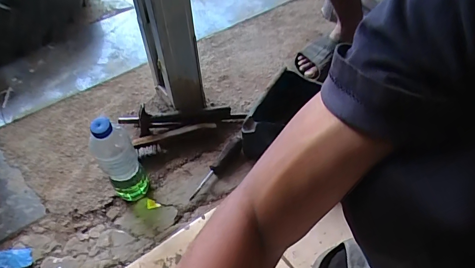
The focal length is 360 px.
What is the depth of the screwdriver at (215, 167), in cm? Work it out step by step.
Opposite edges: (238, 136), (190, 200)
True span across the line of sight ≈ 16.2 cm
Span in the image = sqrt((238 - 190)^2 + (200 - 136)^2) = 80 px
Depth = focal length * true span / span in the image = 360 * 16.2 / 80 = 72.9 cm
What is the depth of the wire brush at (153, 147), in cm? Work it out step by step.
Opposite edges: (135, 147), (216, 126)
True span across the line of sight ≈ 18.5 cm
Span in the image = sqrt((216 - 135)^2 + (147 - 126)^2) = 84 px
Depth = focal length * true span / span in the image = 360 * 18.5 / 84 = 79.3 cm
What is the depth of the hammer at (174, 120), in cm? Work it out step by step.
Opposite edges: (118, 122), (246, 114)
True span across the line of sight ≈ 29.0 cm
Span in the image = sqrt((246 - 118)^2 + (122 - 114)^2) = 128 px
Depth = focal length * true span / span in the image = 360 * 29.0 / 128 = 81.6 cm
